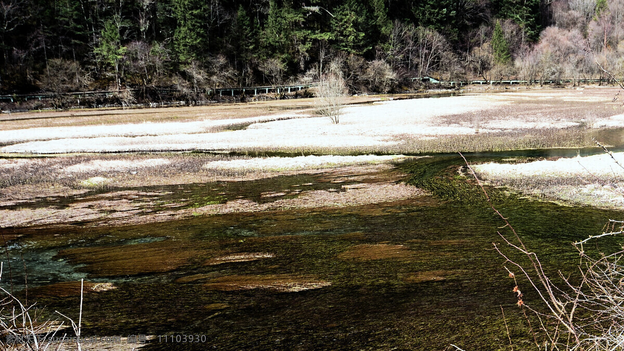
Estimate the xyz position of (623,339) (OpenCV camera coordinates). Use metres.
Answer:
(2.29, 1.20, 3.23)

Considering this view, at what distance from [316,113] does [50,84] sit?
43.4 meters

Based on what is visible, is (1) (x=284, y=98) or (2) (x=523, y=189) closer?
(2) (x=523, y=189)

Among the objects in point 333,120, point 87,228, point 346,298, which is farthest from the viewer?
point 333,120

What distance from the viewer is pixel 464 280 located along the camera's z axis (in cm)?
750

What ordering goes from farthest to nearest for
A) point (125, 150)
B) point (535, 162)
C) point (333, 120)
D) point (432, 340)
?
point (333, 120), point (125, 150), point (535, 162), point (432, 340)

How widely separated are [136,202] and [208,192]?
2492 mm

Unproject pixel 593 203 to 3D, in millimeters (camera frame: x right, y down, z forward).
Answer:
(7898, 780, 12305)

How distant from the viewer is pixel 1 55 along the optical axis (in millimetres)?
66812

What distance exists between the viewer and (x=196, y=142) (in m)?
28.7

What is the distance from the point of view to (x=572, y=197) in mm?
12992

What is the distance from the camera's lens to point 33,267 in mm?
9266

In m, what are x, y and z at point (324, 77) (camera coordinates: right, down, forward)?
(1.39, -10.73, 48.03)

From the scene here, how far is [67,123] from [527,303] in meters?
44.6

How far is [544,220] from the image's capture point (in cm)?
1095

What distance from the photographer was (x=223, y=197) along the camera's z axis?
1530 cm

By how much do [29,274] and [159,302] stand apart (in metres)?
3.49

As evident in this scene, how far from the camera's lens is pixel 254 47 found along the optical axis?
257 feet

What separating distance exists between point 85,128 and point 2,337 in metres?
35.6

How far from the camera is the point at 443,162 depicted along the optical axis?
1978 cm

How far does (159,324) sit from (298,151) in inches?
733

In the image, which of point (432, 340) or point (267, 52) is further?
point (267, 52)

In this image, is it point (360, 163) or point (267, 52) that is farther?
point (267, 52)
